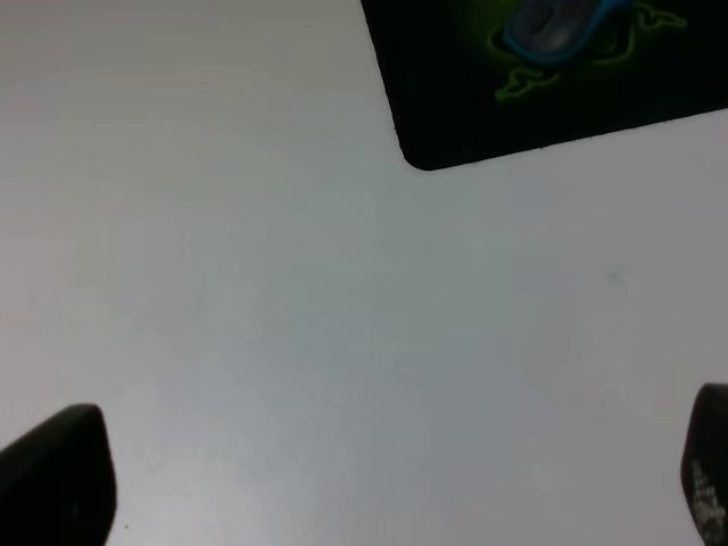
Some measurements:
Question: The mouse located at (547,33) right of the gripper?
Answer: Yes

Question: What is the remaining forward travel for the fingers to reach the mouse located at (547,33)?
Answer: ~0.40 metres

